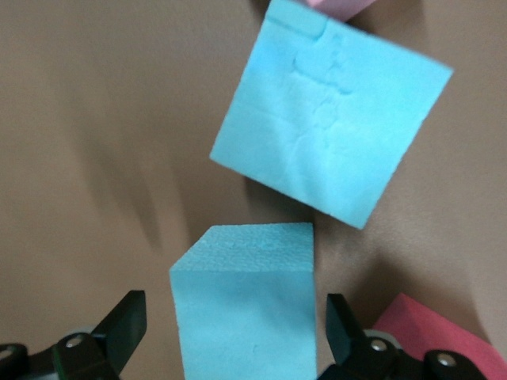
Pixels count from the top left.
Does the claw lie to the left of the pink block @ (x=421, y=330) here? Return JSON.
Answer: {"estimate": true}
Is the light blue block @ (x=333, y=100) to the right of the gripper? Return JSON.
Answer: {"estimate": true}
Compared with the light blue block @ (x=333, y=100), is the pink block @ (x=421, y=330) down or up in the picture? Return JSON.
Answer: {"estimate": "down"}
